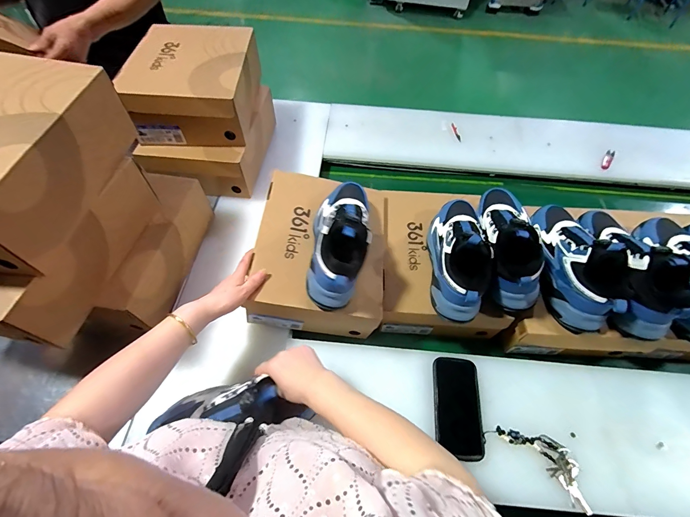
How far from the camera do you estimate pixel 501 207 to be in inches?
26.28

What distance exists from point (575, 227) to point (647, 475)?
444mm

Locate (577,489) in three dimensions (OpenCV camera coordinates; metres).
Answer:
(0.378, 0.376, 0.539)

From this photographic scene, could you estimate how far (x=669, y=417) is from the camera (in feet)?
1.997

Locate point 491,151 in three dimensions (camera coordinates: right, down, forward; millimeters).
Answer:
(435, -317, 986)

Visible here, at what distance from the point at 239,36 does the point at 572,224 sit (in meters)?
0.831

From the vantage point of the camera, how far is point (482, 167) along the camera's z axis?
980mm

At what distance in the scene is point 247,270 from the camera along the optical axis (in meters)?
0.589

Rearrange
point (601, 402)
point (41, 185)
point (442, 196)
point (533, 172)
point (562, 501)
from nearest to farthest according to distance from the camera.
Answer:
point (41, 185) < point (562, 501) < point (601, 402) < point (442, 196) < point (533, 172)

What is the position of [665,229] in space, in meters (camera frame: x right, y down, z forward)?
(0.658, -0.060, 0.681)

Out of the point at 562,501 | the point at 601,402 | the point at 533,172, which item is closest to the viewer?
the point at 562,501

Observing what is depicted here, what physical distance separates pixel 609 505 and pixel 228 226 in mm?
899

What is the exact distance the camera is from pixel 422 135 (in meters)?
1.005

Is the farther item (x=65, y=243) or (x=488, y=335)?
(x=488, y=335)

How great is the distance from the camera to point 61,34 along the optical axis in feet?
2.380

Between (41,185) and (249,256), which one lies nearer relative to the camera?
(41,185)

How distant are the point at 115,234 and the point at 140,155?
0.281 m

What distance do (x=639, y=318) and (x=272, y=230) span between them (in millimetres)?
666

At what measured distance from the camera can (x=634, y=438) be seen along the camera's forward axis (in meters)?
0.592

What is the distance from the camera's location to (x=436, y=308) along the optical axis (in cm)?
60.8

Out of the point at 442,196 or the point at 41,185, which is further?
the point at 442,196

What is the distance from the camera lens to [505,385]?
24.43 inches

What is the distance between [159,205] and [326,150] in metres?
0.486
